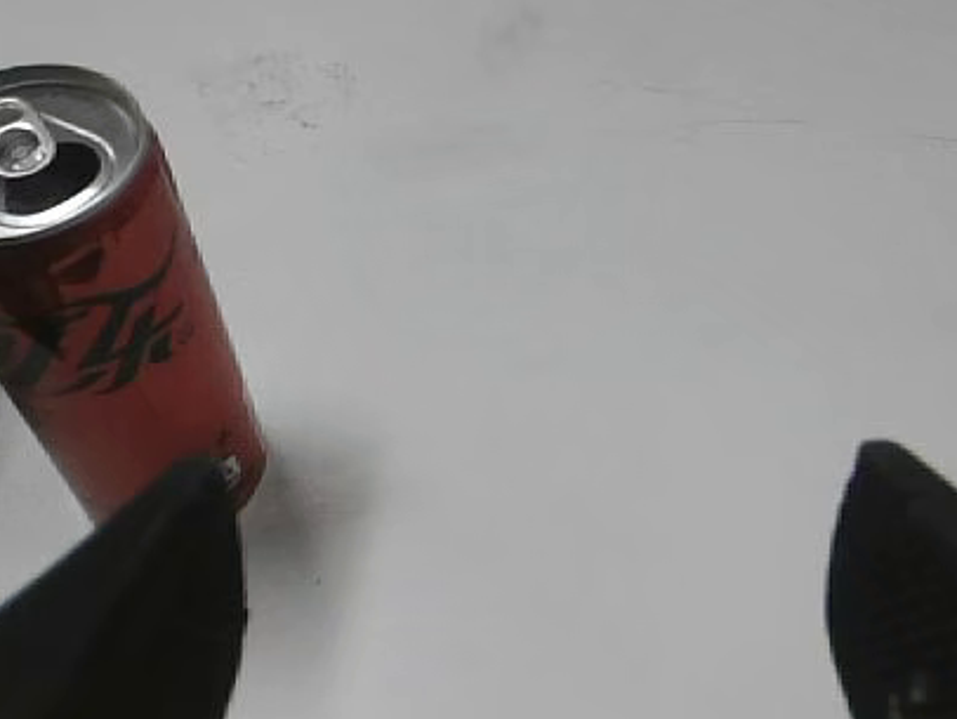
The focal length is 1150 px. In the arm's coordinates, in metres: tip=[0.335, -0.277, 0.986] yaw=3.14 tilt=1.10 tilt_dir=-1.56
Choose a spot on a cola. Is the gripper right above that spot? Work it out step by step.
Cola: pixel (74, 286)
Where the gripper would land: below the picture
Error right in the picture ≈ -0.095 m
Error up in the picture ≈ 0.097 m
Picture right, in the arm's axes = (cos(yaw), sin(yaw)) = (cos(3.14), sin(3.14)) = (-1.000, 0.002)
Picture up, in the arm's axes = (-sin(yaw), cos(yaw)) = (-0.002, -1.000)
Move = error right × picture right + error up × picture up = -0.095 × (-1.000, 0.002) + 0.097 × (-0.002, -1.000) = (0.095, -0.097) m
Goal = tip + move = (0.335, -0.277) + (0.095, -0.097) = (0.430, -0.374) m
Distance to move = √(0.095² + (-0.097)²) = 0.136 m
Lined up (within 0.02 m)? 0.136 ≥ 0.02, so no
